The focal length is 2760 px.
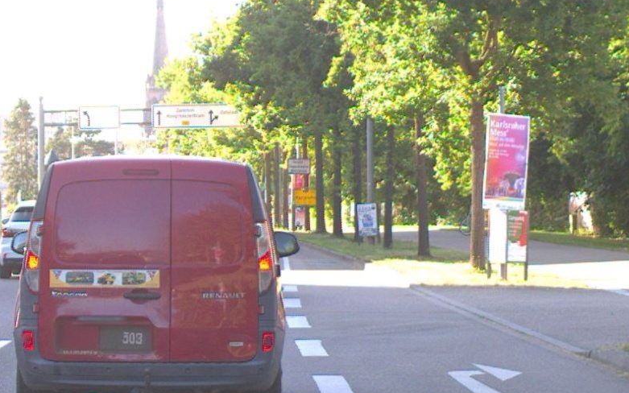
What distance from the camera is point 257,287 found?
1714cm

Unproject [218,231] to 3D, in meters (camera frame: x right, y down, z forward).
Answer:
(-0.59, 0.22, 17.11)

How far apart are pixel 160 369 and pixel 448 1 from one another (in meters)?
30.9

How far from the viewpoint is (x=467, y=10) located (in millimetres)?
46800

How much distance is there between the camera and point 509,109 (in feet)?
166

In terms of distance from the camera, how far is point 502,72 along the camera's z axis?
1992 inches

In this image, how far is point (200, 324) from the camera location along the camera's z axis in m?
17.1

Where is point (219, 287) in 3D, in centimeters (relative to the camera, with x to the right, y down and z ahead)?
(-58, 56, 1705)

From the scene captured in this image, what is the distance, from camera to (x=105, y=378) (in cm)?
1702

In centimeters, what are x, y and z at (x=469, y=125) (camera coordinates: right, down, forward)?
(286, -131, 5112)

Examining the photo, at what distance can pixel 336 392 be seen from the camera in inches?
844

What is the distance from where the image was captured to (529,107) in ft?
154

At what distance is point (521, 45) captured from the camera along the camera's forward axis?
49.1m
